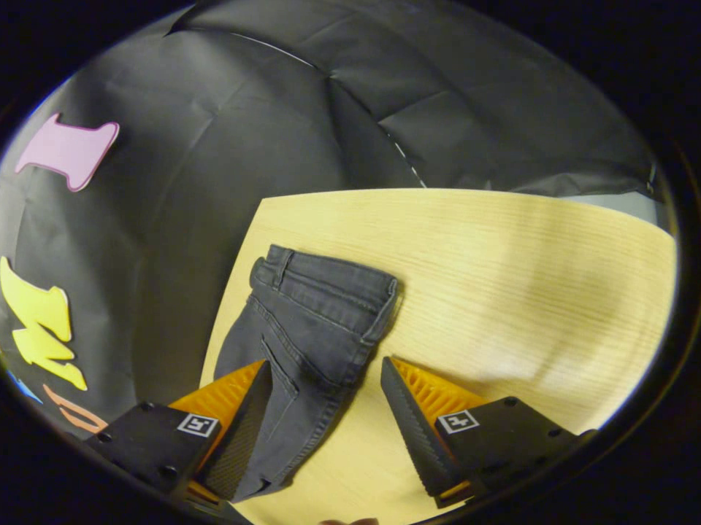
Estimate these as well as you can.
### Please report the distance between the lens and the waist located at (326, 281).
0.188 m

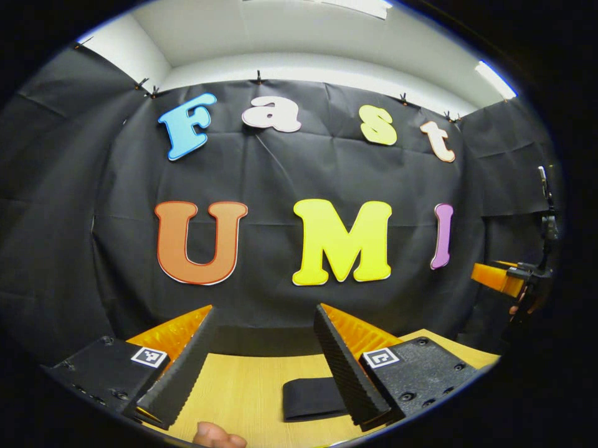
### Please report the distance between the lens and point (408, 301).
0.657 m

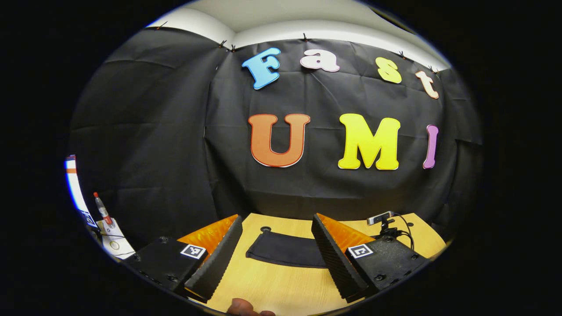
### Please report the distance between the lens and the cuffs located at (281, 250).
0.493 m

